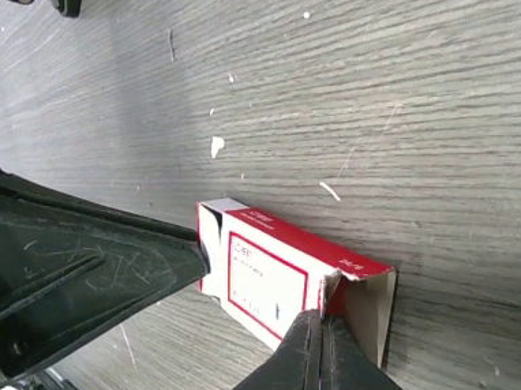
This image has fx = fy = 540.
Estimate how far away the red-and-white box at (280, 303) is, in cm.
17.8
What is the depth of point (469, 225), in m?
0.127
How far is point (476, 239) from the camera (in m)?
0.126
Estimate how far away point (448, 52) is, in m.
0.122
